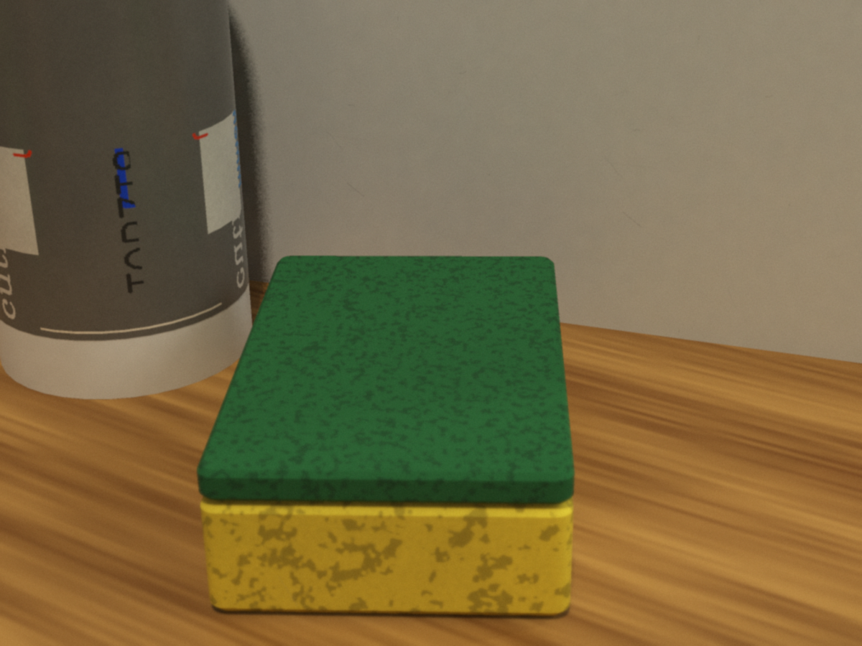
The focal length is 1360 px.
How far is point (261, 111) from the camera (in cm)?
35.5
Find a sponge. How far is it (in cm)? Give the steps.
Position in the image: (395, 442)
Edge pixels: (210, 434), (570, 436)
Size in the image = √((570 − 210)² + (436 − 434)²) = 360 px
Actual size ≈ 6.3 cm
Depth = focal length × actual size / size in the image = 1360 × 6.3 / 360 = 23.8 cm
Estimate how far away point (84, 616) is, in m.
0.240
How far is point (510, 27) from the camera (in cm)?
32.2
